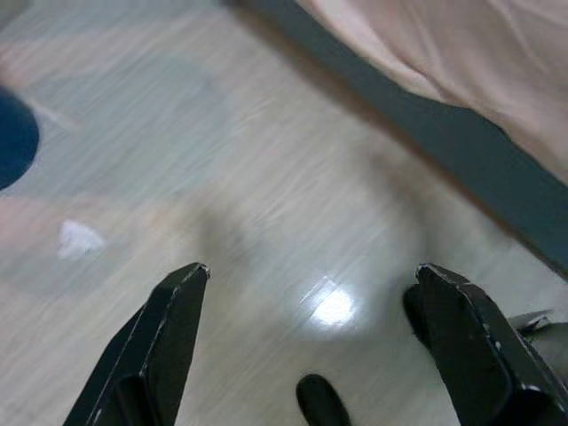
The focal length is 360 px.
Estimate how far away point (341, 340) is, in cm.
62.0
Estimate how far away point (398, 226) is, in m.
0.66
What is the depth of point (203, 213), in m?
0.70
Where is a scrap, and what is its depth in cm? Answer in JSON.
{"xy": [78, 238], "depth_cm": 70.7}
